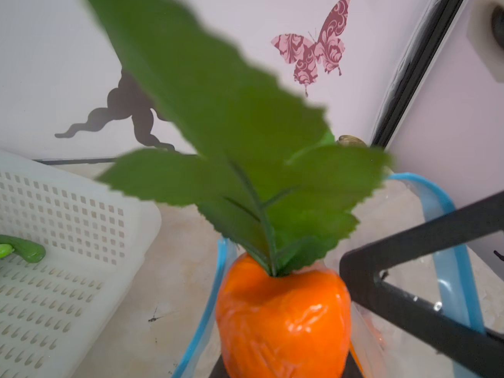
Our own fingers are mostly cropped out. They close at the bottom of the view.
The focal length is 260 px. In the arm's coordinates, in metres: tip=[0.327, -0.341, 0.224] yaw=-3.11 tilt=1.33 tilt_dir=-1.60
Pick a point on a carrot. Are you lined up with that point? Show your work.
Carrot: pixel (283, 319)
Going straight down, the gripper lands at: (279, 355)
Gap right in the picture ≈ -0.008 m
Gap up in the picture ≈ -0.008 m (measured parallel to the ground, though from here the point appears above the landing spot)
Picture right, in the arm's axes = (cos(yaw), sin(yaw)) = (cos(-3.11), sin(-3.11)) = (-1.000, -0.032)
Picture up, in the arm's axes = (-sin(yaw), cos(yaw)) = (0.032, -1.000)
Move = gap right × picture right + gap up × picture up = -0.008 × (-1.000, -0.032) + (-0.008) × (0.032, -1.000) = (0.008, 0.008) m
Target = tip + move = (0.327, -0.341) + (0.008, 0.008) = (0.335, -0.333) m
Distance to move = √(0.008² + 0.008²) = 0.011 m
Lined up (within 0.02 m)? 0.011 < 0.02, so yes
